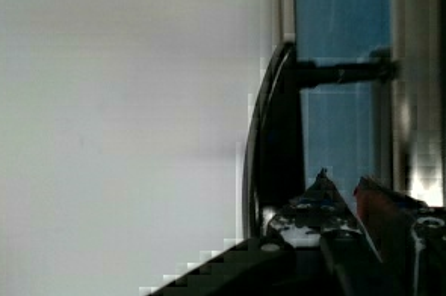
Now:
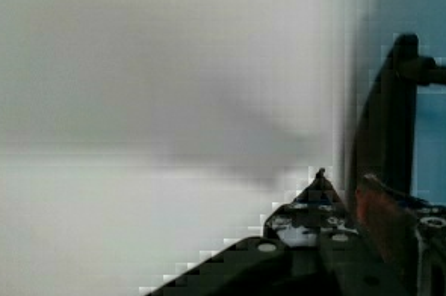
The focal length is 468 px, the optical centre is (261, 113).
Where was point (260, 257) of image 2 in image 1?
on the gripper
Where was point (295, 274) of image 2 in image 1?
on the gripper
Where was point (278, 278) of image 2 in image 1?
on the gripper
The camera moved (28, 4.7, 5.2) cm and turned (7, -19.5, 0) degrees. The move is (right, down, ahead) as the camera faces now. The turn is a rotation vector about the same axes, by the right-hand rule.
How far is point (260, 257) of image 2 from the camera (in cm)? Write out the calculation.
In image 1: it moves with the camera, so can't triangulate
Depth by eye ≈ 10.5 cm
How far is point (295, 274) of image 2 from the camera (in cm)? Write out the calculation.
In image 1: it moves with the camera, so can't triangulate
Depth by eye ≈ 10.8 cm
